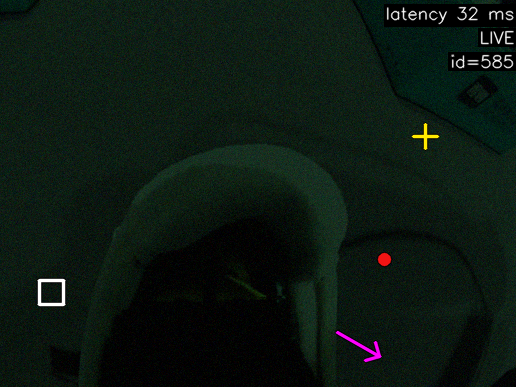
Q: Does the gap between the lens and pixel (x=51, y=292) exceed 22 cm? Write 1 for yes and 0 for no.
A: 0
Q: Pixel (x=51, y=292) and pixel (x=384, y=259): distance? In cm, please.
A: about 23.0 cm
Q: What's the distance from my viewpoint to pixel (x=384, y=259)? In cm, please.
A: about 20.1 cm
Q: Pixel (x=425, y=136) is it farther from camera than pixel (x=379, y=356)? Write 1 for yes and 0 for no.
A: 1
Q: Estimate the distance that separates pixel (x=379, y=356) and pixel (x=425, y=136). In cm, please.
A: about 23.6 cm
